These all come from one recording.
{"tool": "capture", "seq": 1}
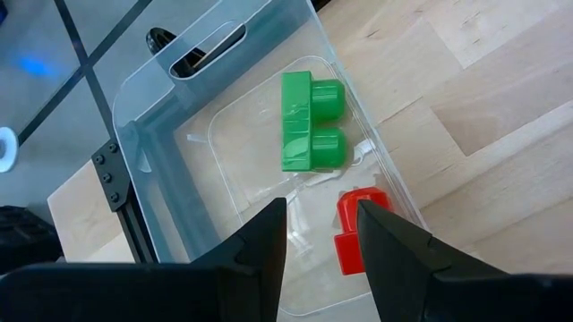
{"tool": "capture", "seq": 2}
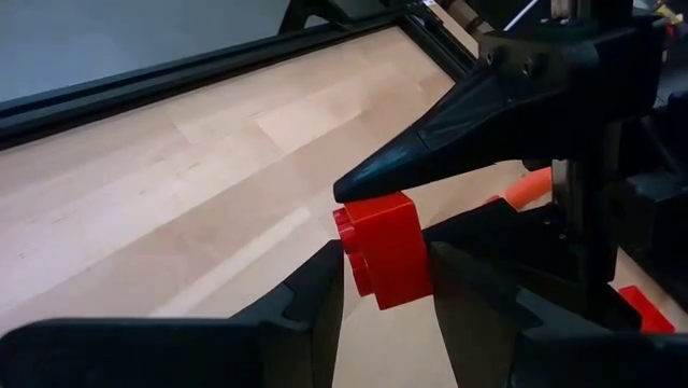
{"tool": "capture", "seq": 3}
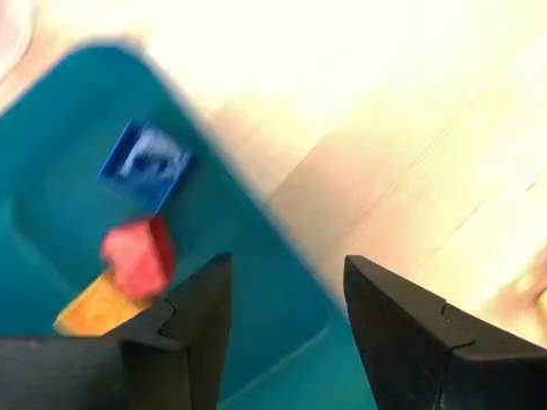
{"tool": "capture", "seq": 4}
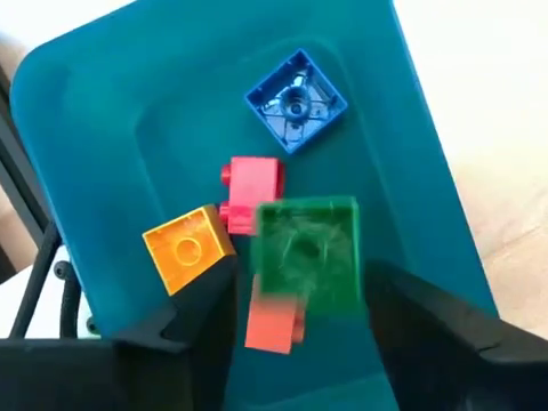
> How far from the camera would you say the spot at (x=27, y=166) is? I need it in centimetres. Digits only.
17.2
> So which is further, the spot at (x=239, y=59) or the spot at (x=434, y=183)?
spot at (x=239, y=59)
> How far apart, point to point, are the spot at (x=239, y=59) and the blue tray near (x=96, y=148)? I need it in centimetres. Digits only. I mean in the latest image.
7.8
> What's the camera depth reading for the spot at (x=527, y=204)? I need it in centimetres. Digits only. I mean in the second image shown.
45.4
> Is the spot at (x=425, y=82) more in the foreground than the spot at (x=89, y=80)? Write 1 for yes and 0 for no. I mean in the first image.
1
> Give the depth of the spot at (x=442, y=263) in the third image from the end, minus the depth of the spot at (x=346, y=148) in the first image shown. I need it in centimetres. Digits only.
-11.8
